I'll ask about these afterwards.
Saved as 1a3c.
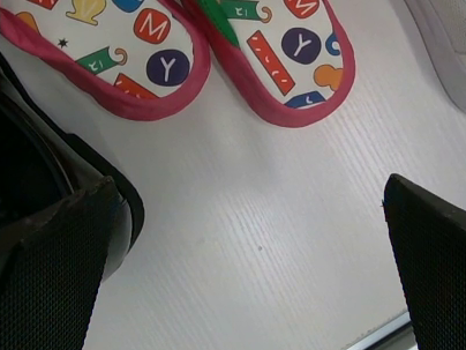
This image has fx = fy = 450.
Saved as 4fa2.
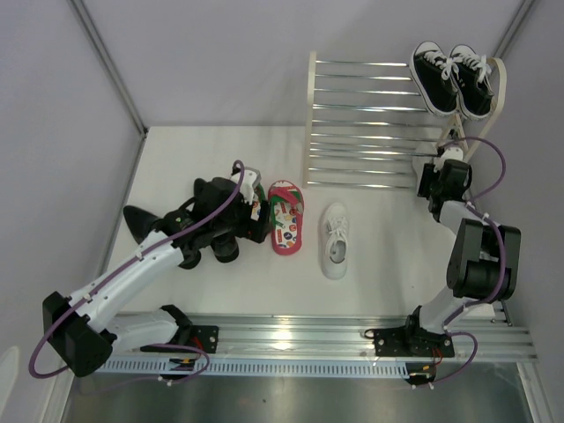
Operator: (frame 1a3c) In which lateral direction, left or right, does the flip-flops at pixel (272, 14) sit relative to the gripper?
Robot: right
